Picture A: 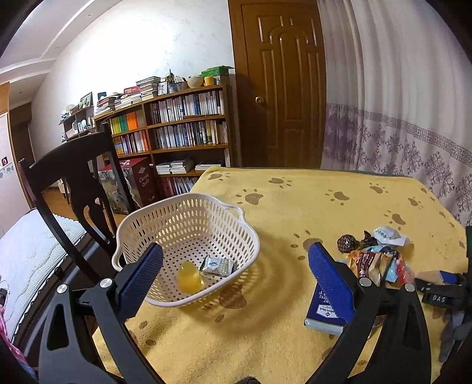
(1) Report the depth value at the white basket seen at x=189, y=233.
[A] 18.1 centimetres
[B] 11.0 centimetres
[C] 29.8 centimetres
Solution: [C] 29.8 centimetres
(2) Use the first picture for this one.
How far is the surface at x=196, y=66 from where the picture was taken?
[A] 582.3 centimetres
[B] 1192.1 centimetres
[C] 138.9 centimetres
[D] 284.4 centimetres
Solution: [C] 138.9 centimetres
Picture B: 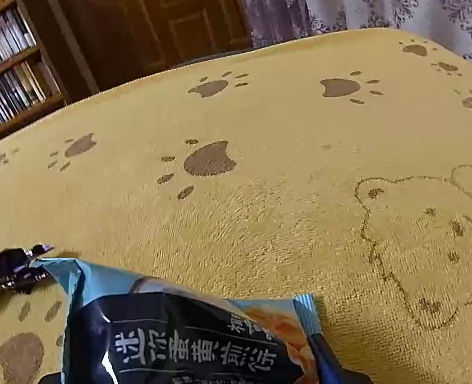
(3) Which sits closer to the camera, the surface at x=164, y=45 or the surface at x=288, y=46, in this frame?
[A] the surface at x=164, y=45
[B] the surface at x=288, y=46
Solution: [B] the surface at x=288, y=46
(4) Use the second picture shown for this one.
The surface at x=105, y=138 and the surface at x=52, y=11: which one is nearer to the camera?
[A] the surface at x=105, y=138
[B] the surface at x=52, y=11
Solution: [A] the surface at x=105, y=138
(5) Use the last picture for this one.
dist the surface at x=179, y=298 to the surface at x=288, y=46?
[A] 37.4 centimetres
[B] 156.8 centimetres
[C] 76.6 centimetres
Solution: [A] 37.4 centimetres
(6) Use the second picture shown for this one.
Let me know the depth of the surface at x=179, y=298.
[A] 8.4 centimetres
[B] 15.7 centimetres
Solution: [A] 8.4 centimetres
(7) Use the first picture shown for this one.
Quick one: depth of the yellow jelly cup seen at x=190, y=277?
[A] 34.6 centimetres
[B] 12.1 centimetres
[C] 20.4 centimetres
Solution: [C] 20.4 centimetres
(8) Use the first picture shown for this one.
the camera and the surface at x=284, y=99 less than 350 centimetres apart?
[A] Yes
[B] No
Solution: [A] Yes
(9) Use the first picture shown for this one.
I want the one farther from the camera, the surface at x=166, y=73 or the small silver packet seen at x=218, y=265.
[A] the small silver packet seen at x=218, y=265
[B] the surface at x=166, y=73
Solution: [B] the surface at x=166, y=73
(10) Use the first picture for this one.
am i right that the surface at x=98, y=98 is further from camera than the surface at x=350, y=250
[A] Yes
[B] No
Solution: [A] Yes
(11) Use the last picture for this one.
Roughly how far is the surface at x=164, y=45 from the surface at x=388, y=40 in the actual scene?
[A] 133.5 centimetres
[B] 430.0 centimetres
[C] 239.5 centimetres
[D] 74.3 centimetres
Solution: [A] 133.5 centimetres
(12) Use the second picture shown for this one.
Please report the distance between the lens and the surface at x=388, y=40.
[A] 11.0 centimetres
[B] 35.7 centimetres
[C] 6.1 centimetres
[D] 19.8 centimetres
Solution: [B] 35.7 centimetres
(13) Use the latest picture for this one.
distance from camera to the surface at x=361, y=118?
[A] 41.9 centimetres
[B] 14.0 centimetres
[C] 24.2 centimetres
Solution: [C] 24.2 centimetres
